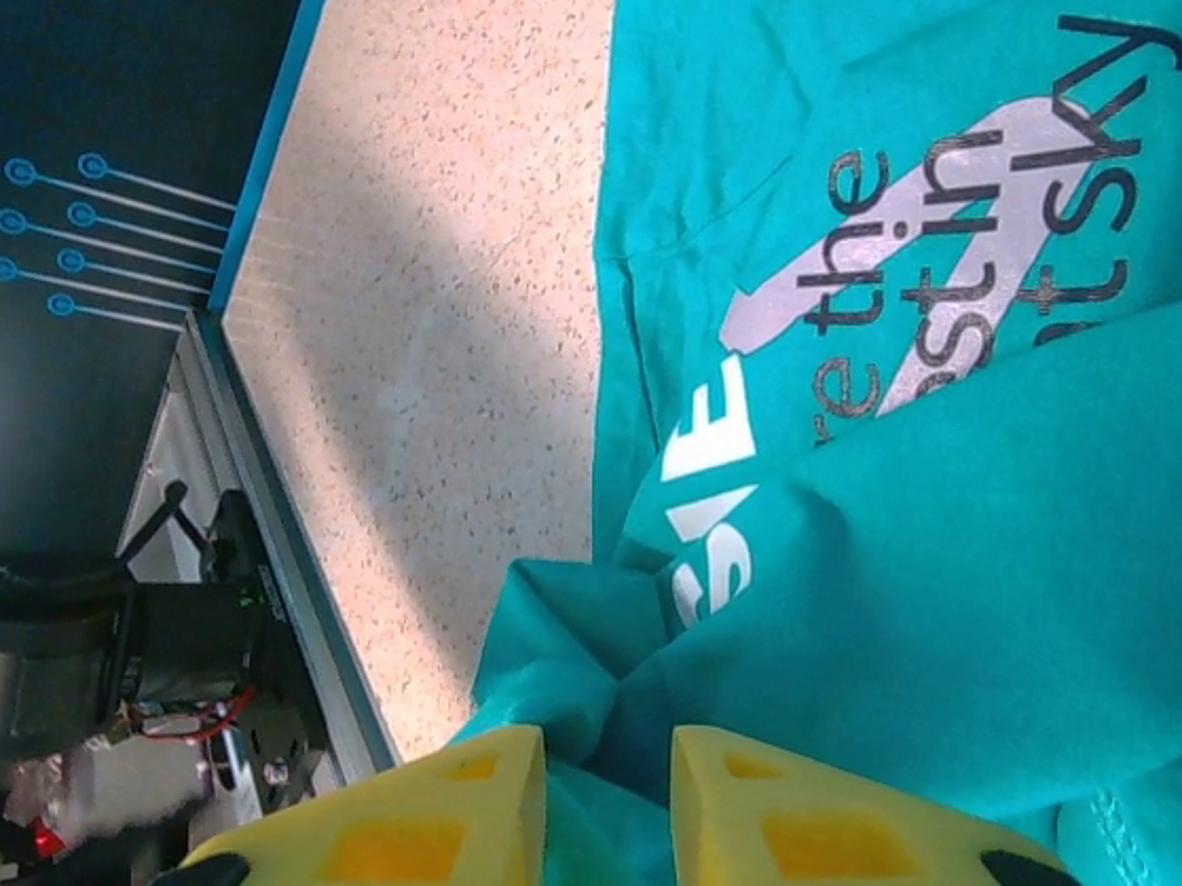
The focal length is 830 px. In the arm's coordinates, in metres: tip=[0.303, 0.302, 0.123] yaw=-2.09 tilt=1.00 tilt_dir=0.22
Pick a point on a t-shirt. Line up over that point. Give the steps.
T-shirt: pixel (973, 580)
Going straight down, the gripper lands at: (887, 722)
Offset right in the image ≈ 0.016 m
Offset up in the image ≈ 0.022 m
Image right, in the arm's axes = (cos(yaw), sin(yaw)) = (cos(-2.09), sin(-2.09)) = (-0.496, -0.868)
Image up, in the arm's axes = (-sin(yaw), cos(yaw)) = (0.868, -0.496)
Move = offset right · image right + offset up · image up = 0.016 · (-0.496, -0.868) + 0.022 · (0.868, -0.496) = (0.011, -0.025) m
Target = tip + move = (0.303, 0.302) + (0.011, -0.025) = (0.314, 0.277) m
Distance to move = √(0.011² + (-0.025)²) = 0.027 m
Already lined up (within 0.02 m)? 0.027 ≥ 0.02, so no
